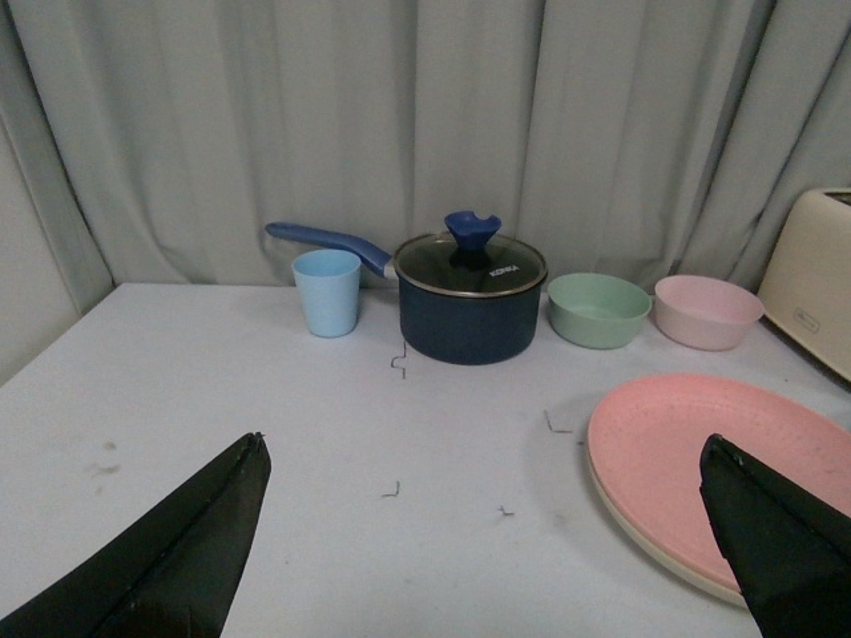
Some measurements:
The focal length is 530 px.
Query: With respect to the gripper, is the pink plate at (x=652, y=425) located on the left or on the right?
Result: Hmm, right.
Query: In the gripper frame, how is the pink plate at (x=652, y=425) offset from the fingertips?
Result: Shift 19.4 cm to the right, 24.3 cm down and 28.6 cm forward.
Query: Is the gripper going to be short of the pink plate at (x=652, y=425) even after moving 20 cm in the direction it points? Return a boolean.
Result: True
